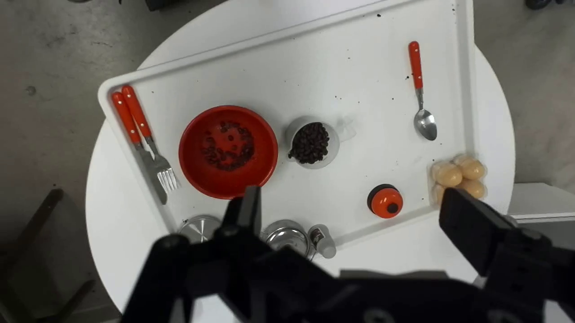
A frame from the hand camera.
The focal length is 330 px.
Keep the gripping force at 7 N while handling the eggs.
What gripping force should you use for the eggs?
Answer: You should use a gripping force of 7 N.
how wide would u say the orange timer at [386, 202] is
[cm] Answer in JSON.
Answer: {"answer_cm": 6.9}
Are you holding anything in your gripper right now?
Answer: No, my gripper doesn't appear to be holding anything.
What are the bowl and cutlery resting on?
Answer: A white tray on a round table
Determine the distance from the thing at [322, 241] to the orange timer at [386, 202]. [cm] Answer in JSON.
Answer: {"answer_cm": 14.8}
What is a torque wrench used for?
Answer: Tightening bolts to a set torque
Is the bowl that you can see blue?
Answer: No, the bowl is red.
